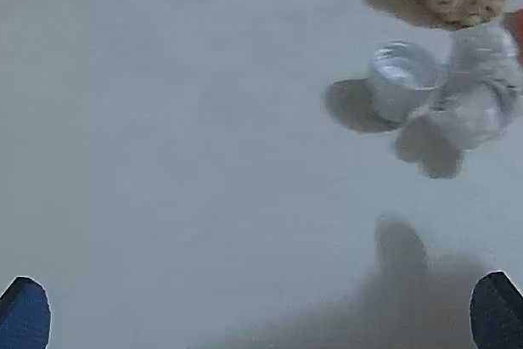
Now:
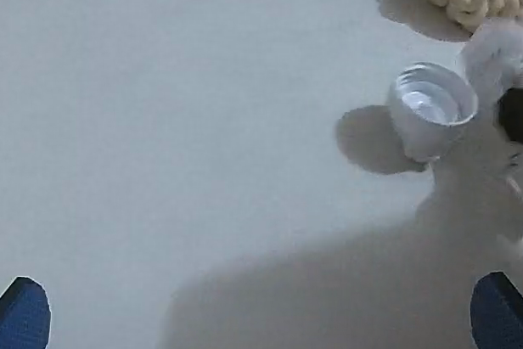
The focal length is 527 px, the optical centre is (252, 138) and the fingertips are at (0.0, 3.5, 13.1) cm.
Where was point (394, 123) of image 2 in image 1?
[373, 91]
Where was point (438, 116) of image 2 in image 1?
[412, 85]
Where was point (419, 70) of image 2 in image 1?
[398, 48]
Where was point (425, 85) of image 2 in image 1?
[403, 60]
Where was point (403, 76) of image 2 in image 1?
[383, 52]
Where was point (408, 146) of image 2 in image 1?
[385, 109]
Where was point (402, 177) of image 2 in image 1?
[379, 137]
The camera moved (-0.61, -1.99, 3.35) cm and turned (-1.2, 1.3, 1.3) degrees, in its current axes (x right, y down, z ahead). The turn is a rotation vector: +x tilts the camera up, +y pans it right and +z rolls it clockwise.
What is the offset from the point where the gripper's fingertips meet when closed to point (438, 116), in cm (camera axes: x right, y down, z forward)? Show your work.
Same point in image 1: (412, 85)
Lens distortion: small
Corrected for the turn = (412, 85) rotated by (1.2, -1.3, -1.3) degrees = (398, 71)
Shift in y = 71 - 116 = -45 px
Pixels from centre = 71 - 138 = -67 px
Depth = (focal length × move down - pixels from centre × move ahead) / shift = (527 × (-1.99) - (-67) × 3.35) / (-45) = (-1048.73 - (-224.45)) / (-45) = -824.28 / (-45) = 18.3 cm
Right of the camera ≈ 6.8 cm
Down from the camera ≈ -0.8 cm
Offset = (right, down, depth) - fingertips = (6.8, -0.8, 18.3) - (0.0, 3.5, 13.1) = (6.8, -4.3, 5.2) cm
Would the fingertips close on that exact spot? no
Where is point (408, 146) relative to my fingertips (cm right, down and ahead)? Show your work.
Same point in image 1: (385, 109)
Lens distortion: small
Corrected for the turn = (385, 109) rotated by (1.2, -1.3, -1.3) degrees = (372, 95)
Shift in y = 95 - 146 = -51 px
Pixels from centre = 95 - 138 = -43 px
Depth = (focal length × move down - pixels from centre × move ahead) / shift = (527 × (-1.99) - (-43) × 3.35) / (-51) = (-1048.73 - (-144.05)) / (-51) = -904.68 / (-51) = 17.7 cm
Right of the camera ≈ 5.5 cm
Down from the camera ≈ 0.3 cm
Offset = (right, down, depth) - fingertips = (5.5, 0.3, 17.7) - (0.0, 3.5, 13.1) = (5.5, -3.2, 4.6) cm
Would the fingertips close on that exact spot? no
